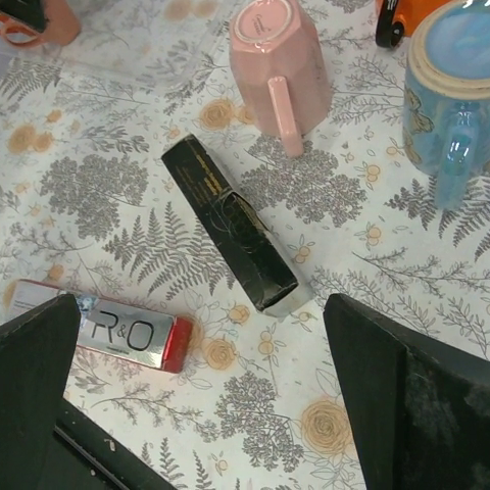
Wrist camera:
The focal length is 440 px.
The pink mug at x=276, y=53 is not as close as the blue mug at x=486, y=41 to which side edge of the photo, right or left?
Right.
If the arm adds an item to the left end of the row formed by the blue mug at x=486, y=41 and the pink mug at x=276, y=53, which one does it go next to, the blue mug at x=486, y=41 or the pink mug at x=276, y=53?
The pink mug.
